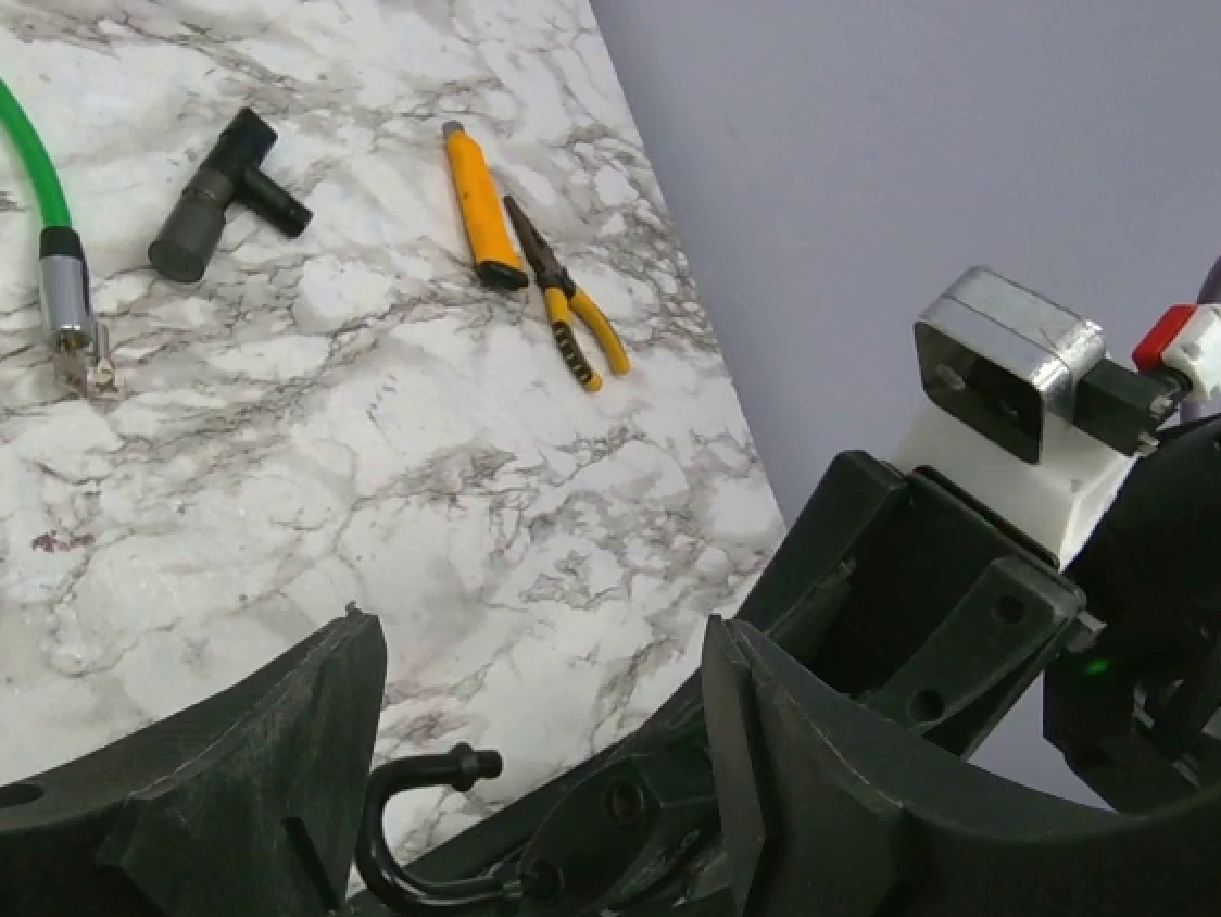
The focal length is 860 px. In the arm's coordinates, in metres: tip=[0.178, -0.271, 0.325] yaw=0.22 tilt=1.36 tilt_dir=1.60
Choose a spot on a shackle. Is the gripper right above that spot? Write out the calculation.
Shackle: pixel (409, 837)
Going straight down, the gripper lands at: (81, 792)
Gap right in the image ≈ 0.165 m
Gap up in the image ≈ -0.010 m
Image right, in the arm's axes = (cos(yaw), sin(yaw)) = (cos(0.22), sin(0.22)) = (0.976, 0.218)
Image up, in the arm's axes = (-sin(yaw), cos(yaw)) = (-0.218, 0.976)
Move = gap right × image right + gap up × image up = 0.165 × (0.976, 0.218) + (-0.010) × (-0.218, 0.976) = (0.163, 0.026) m
New position = tip + move = (0.178, -0.271) + (0.163, 0.026) = (0.341, -0.245) m
Length of the move = √(0.163² + 0.026²) = 0.165 m
Lined up (within 0.02 m)? 0.165 ≥ 0.02, so no
